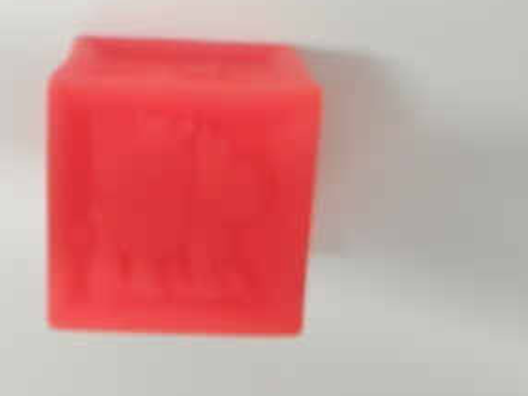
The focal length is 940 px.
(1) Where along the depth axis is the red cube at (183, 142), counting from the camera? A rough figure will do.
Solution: approximately 19 centimeters
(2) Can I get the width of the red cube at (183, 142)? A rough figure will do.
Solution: approximately 5 centimeters
